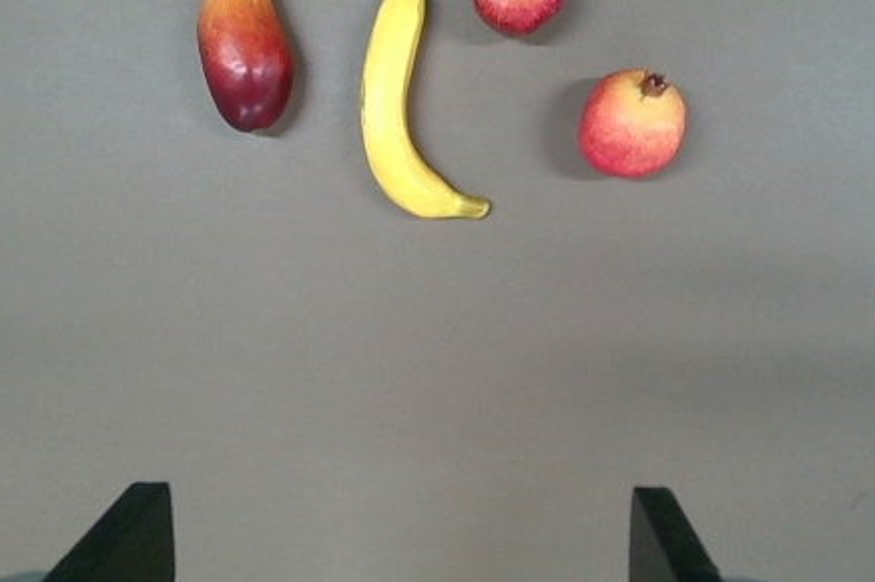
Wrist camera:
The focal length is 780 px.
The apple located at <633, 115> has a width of 0.072 metres.
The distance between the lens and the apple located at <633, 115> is 0.545 metres.
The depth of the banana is 0.600 metres.
